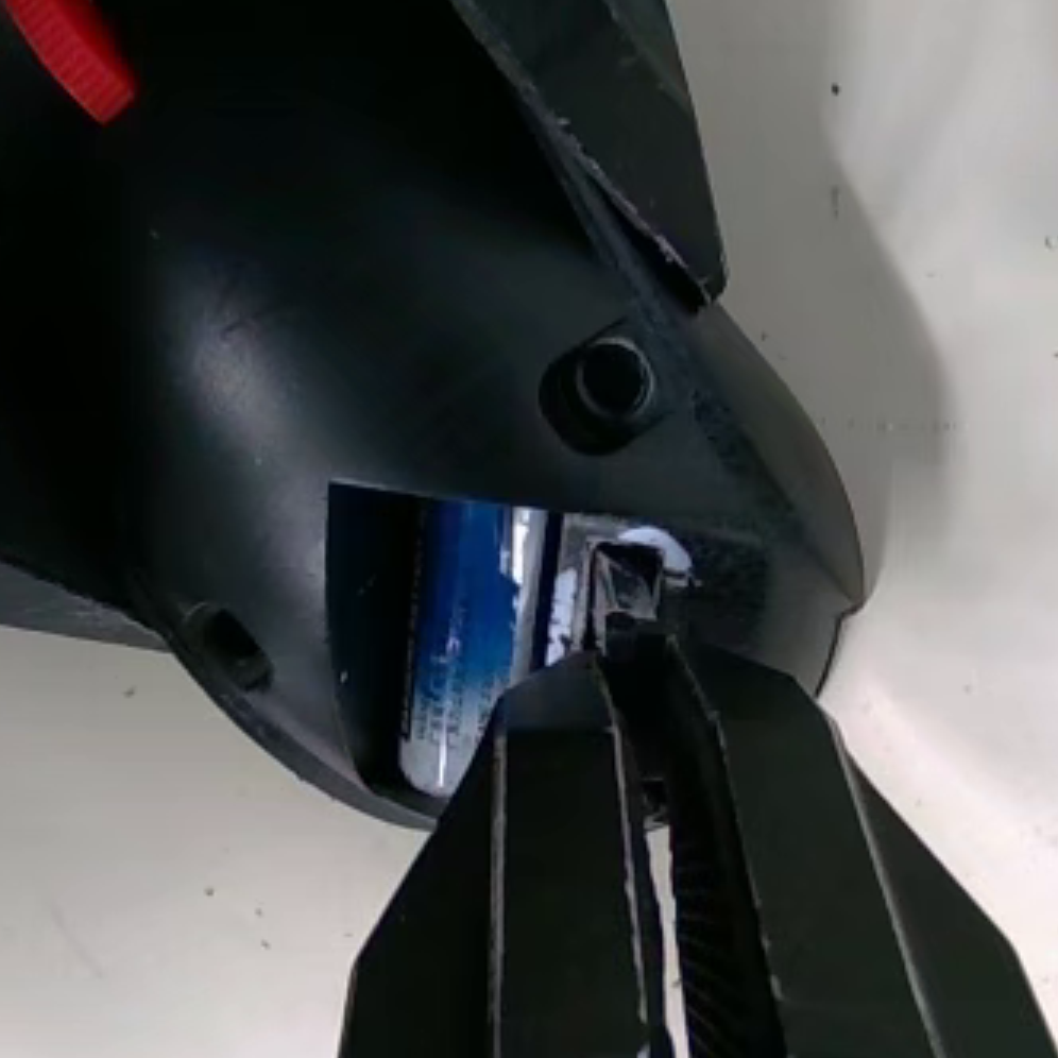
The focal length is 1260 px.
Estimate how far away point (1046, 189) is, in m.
0.108
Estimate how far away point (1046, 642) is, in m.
0.120
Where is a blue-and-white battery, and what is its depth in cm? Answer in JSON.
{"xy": [479, 562], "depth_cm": 10.9}
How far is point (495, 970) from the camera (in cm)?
6.3
